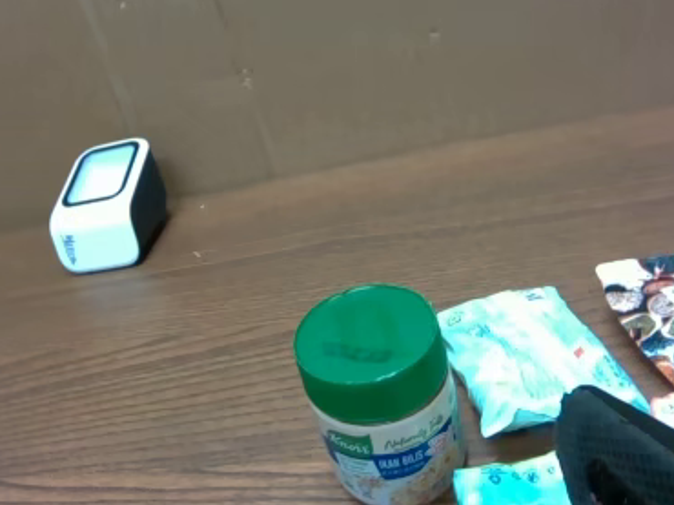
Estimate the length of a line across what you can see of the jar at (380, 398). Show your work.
True span ~ 6.1 cm
Opposite edges: (317, 417), (452, 377)
Span in the image = sqrt((452 - 317)**2 + (417 - 377)**2) = 141 px
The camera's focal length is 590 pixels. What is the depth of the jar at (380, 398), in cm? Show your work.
Distance = focal length * true span / span in the image = 590 * 6.1 / 141 = 25.5 cm
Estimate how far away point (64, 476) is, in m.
0.352
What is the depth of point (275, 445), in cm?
32.7
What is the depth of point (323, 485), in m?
0.297
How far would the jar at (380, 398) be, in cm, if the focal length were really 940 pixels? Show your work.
Distance = focal length * true span / span in the image = 940 * 6.1 / 141 = 40.7 cm
